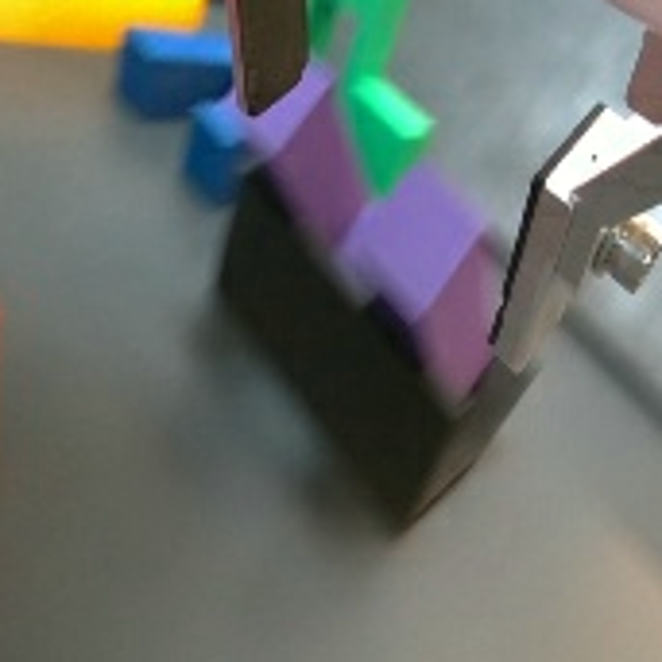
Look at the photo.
1. Work out how far the surface at (149, 67) is from the camera's viewpoint.
about 13.2 in
2. Checking: how far is the surface at (435, 129) from my camera right now?
about 18.5 in
3. What's the distance from my viewpoint to the surface at (454, 226)?
about 7.3 in
4. How far is the surface at (241, 520) from me, looking through this camera?
about 8.0 in
5. how far is the surface at (110, 156) from the surface at (435, 129) in real life
about 10.1 in
6. In the actual world, the surface at (145, 17) is how far from the surface at (149, 67)?
about 3.1 in
7. Quick sanity check: the surface at (145, 17) more than 12 in out from the camera? Reply YES or NO.
YES
8. What's farther from the viewpoint: the surface at (110, 156) or the surface at (269, 121)?
the surface at (110, 156)
